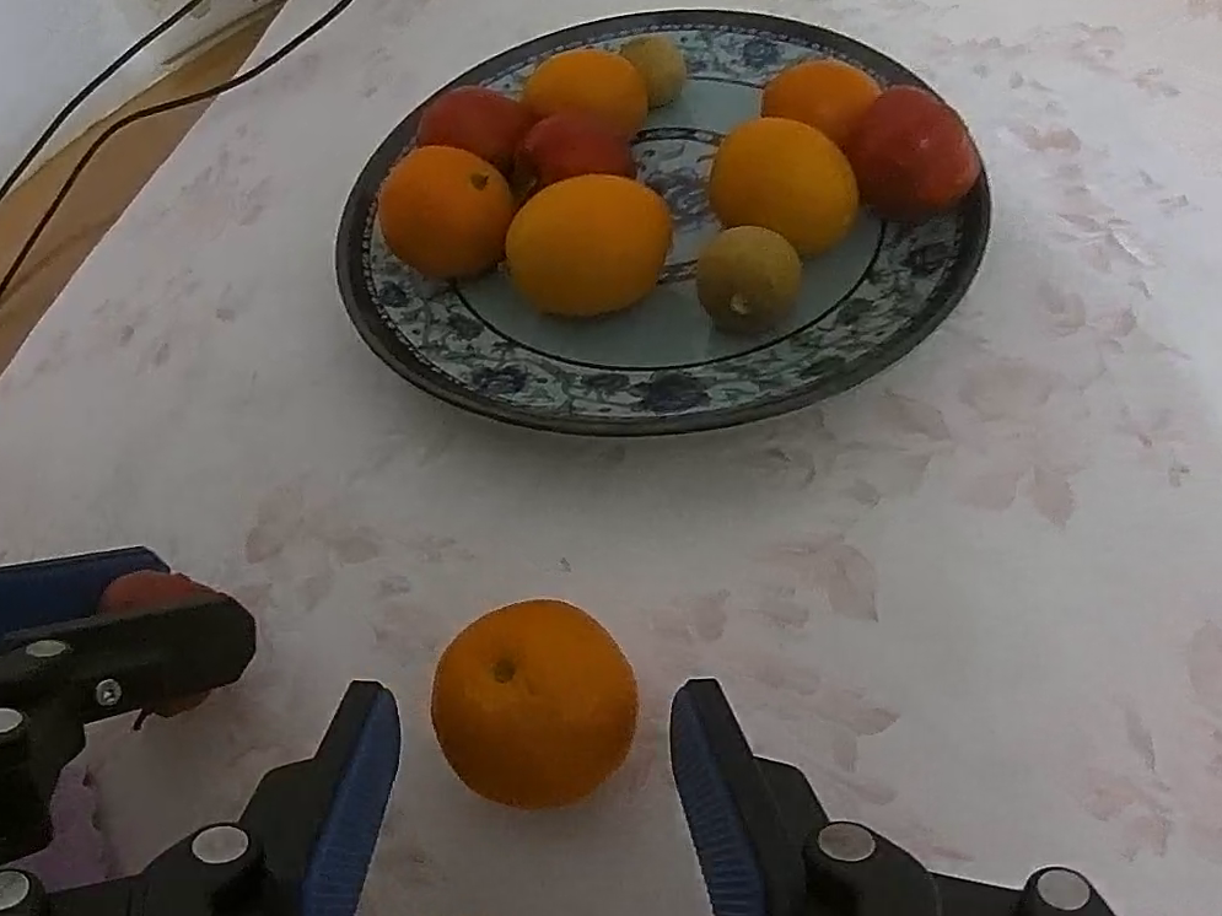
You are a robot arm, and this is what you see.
<question>Can you estimate how wide the orange fruit near x=533, y=709 actually is? Report lengths in centimetres.</question>
<answer>3.4 cm.</answer>
<question>In terms of depth, which comes first from the camera: the blue-patterned plate or the orange fruit near x=533, y=709?</question>
<answer>The orange fruit.</answer>
<question>What's the 3D distance the orange fruit near x=533, y=709 to the blue-patterned plate near x=649, y=370? Report lengths in centimetres.</question>
<answer>8.6 cm.</answer>
